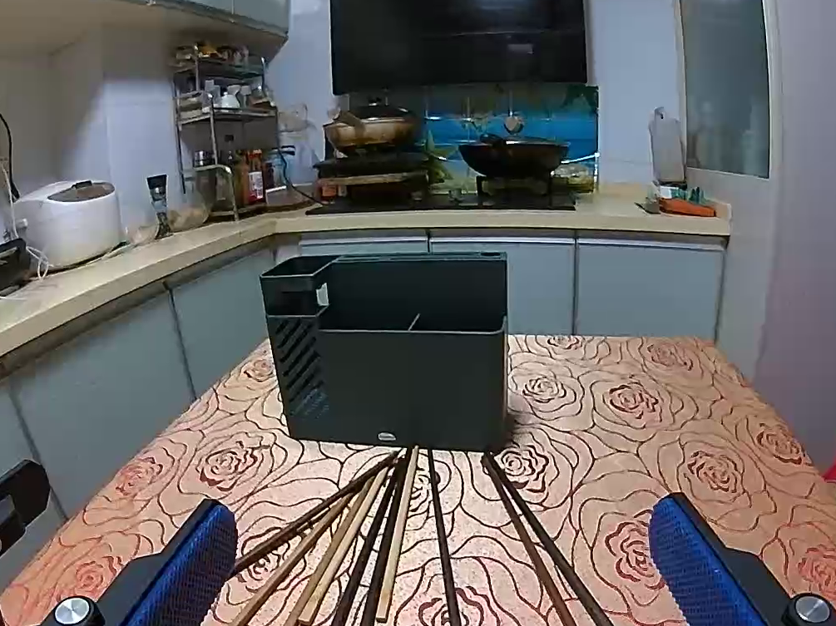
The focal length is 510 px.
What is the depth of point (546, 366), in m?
0.609
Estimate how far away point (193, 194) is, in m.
1.456
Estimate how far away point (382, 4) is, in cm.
139.3
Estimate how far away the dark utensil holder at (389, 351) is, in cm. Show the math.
Real span ≈ 16.9 cm
Opposite edges: (383, 255), (383, 444)
Span in pixels = 444 - 255 = 189 px
Depth = focal length · real span / span in pixels = 510 · 16.9 / 189 = 45.6 cm
